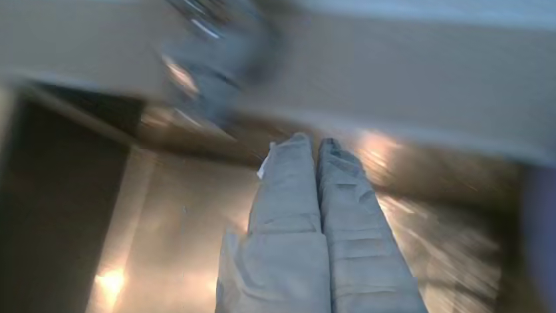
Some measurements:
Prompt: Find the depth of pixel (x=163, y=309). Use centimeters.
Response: Pixel (x=163, y=309) sits about 56.1 cm away.

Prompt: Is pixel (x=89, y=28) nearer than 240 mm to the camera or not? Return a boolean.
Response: False

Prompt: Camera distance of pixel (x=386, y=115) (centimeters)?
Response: The camera is 33.9 cm from pixel (x=386, y=115).

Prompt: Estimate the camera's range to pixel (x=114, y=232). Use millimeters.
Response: About 599 mm.

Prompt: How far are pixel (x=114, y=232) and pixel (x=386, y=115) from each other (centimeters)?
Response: Looks like 43.5 cm.

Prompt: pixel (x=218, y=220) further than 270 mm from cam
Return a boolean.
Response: True

